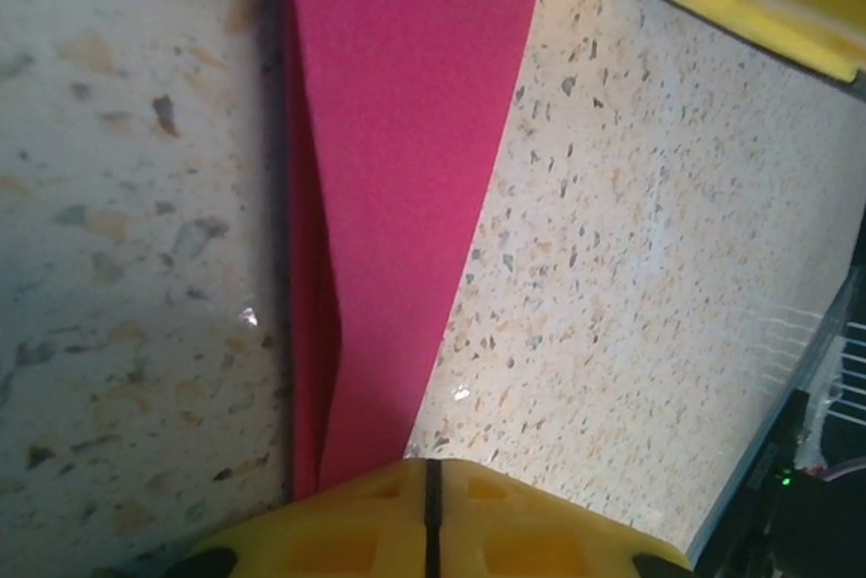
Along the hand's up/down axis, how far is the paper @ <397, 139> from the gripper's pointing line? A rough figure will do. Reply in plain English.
A correction of 5 cm up.
